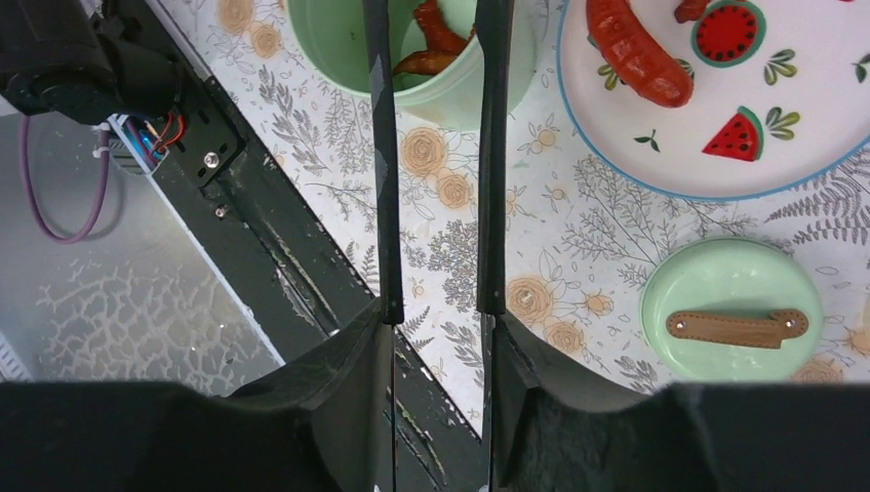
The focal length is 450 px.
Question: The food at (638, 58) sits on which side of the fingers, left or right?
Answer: Right, no doubt.

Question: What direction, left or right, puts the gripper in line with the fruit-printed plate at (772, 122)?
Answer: Easy: right.

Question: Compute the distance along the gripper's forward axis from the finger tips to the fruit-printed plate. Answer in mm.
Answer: 164 millimeters forward.

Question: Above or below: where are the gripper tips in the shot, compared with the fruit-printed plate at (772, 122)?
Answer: In the shot, the gripper tips are below the fruit-printed plate at (772, 122).

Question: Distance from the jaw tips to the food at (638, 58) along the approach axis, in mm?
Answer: It's 188 millimeters.

